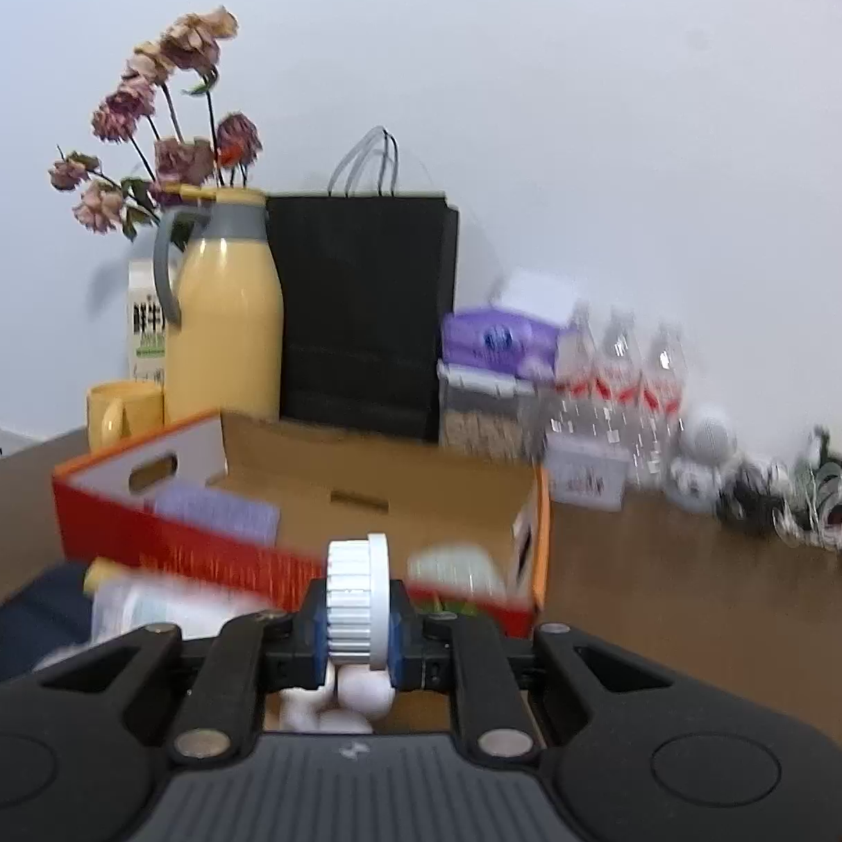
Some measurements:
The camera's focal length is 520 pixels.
Euclidean distance the red cardboard box at column 337, row 484 to the lilac cloth at column 221, row 512: 5 inches.
camera proximity the white cap at column 356, row 562 vs the lilac cloth at column 221, row 512: The white cap.
